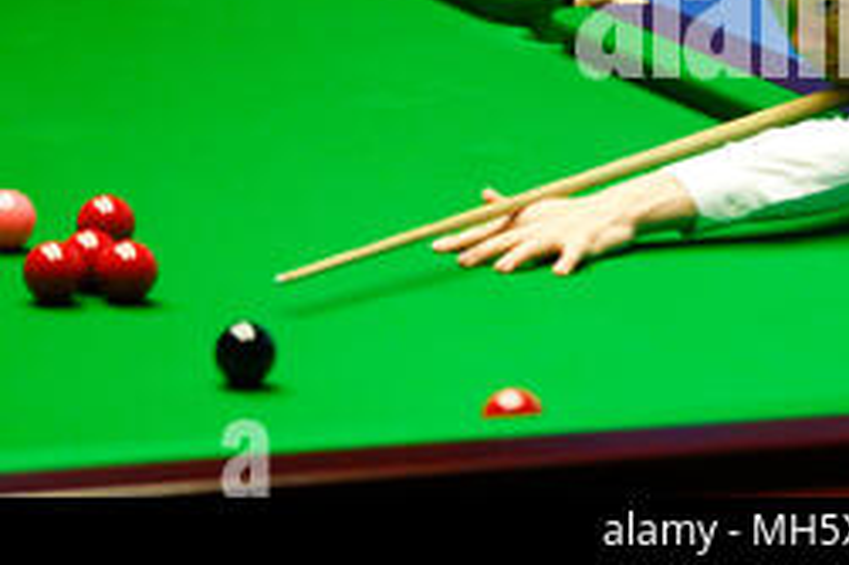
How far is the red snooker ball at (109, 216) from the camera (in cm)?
447.7
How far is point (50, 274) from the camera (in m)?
4.199
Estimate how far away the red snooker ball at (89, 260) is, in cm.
419.1
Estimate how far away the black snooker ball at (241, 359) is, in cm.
379.7
